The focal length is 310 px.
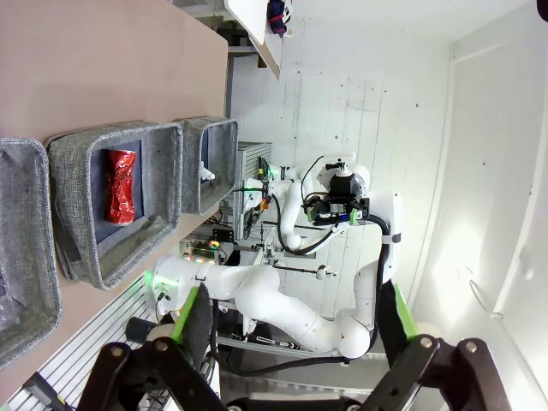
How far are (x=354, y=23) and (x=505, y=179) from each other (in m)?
2.270

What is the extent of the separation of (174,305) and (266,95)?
2998 mm

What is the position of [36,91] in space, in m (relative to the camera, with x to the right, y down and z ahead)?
(-0.312, -0.154, 0.290)

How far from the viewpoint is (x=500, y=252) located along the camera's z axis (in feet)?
6.165

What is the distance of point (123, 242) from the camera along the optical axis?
53.3cm

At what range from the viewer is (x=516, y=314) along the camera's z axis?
1.545m

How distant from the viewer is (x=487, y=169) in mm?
2156

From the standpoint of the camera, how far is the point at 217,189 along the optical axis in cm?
94.6

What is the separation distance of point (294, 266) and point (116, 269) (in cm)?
354.0

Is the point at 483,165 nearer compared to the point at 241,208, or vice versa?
the point at 241,208

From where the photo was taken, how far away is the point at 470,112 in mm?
2442

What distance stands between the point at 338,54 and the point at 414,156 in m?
1.441

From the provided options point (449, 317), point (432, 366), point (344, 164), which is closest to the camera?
point (432, 366)

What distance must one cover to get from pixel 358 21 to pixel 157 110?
3.096 m

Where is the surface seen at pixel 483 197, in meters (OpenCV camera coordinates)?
(1.720, -0.108, 2.217)

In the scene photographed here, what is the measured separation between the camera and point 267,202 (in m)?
2.428

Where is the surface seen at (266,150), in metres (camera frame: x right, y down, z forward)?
(-0.104, -0.524, 2.683)

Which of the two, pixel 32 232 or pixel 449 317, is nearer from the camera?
pixel 32 232

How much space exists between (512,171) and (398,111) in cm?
168.3

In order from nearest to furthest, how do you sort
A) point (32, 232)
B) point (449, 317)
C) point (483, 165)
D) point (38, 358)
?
point (32, 232)
point (38, 358)
point (483, 165)
point (449, 317)

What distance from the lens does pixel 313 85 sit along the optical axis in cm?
331.0

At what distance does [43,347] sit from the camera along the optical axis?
33.1 centimetres

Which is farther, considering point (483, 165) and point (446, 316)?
point (446, 316)
